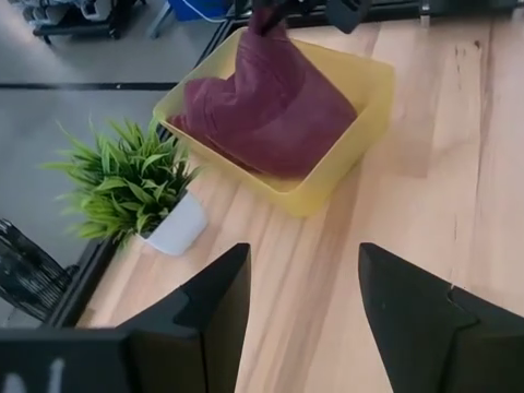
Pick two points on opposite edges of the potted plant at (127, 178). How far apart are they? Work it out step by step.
Physical span ≈ 11.0 cm
Opposite edges: (115, 240), (138, 127)
Apparent span = sqrt((138 - 115)^2 + (240 - 127)^2) = 115 px
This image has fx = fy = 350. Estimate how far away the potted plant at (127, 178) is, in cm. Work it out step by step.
Depth = focal length * physical span / apparent span = 350 * 11.0 / 115 = 33.5 cm
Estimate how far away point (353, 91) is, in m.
0.417
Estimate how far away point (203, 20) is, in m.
2.534
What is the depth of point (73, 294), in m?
0.413
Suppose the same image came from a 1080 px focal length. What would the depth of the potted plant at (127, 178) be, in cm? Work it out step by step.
Depth = focal length * physical span / apparent span = 1080 * 11.0 / 115 = 103.3 cm
